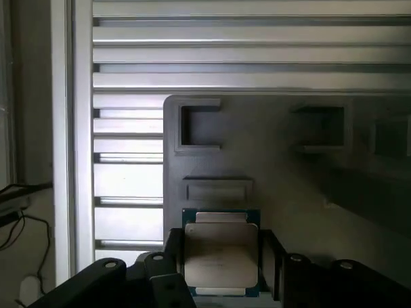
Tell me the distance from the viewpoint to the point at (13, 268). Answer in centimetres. 110.5 centimetres
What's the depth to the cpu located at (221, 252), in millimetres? 137 millimetres
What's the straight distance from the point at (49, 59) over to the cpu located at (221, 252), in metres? 1.178 metres
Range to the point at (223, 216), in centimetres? 14.4 centimetres
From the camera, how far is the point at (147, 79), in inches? 9.1 inches
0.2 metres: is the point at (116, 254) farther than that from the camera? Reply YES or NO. YES
